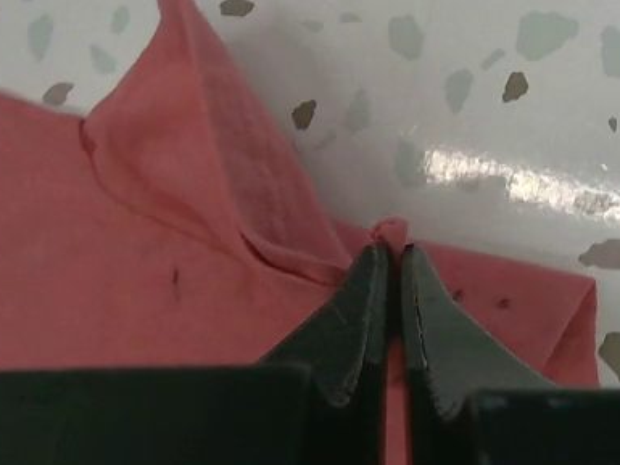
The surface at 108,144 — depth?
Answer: 0.257 metres
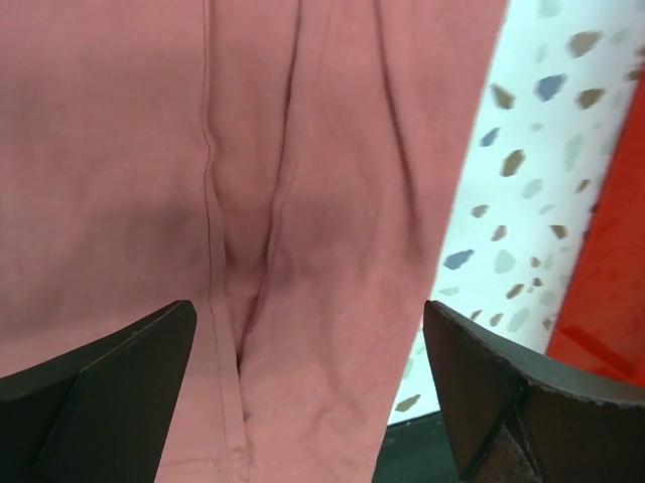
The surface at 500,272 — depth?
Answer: 0.246 metres
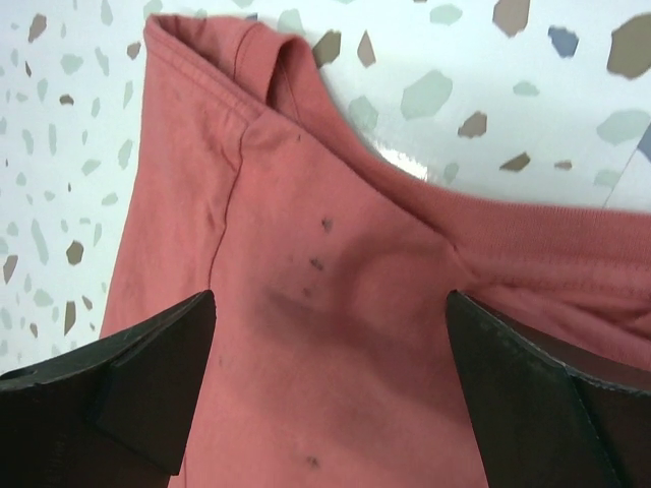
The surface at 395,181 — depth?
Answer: 0.155 metres
